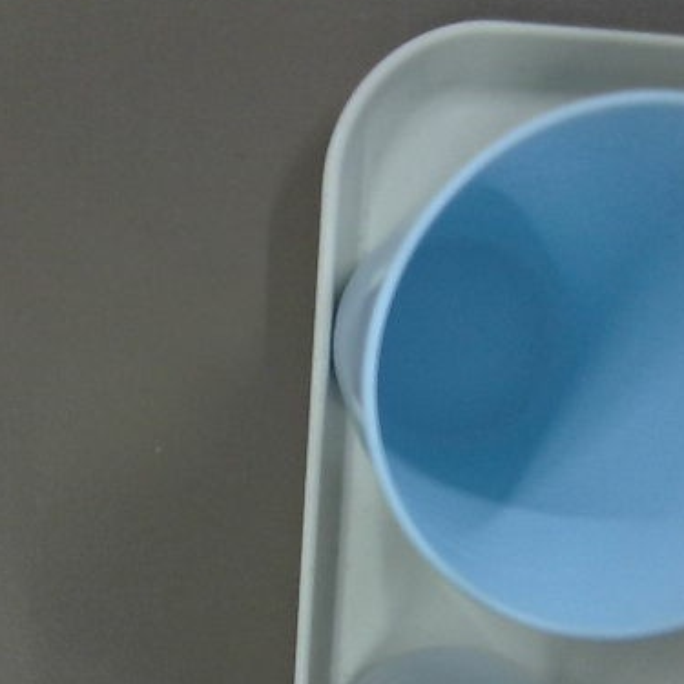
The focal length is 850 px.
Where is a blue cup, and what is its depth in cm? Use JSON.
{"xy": [590, 352], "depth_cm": 18.8}
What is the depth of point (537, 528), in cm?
15.8
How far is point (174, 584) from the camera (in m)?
0.21
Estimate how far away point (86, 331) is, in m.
0.19
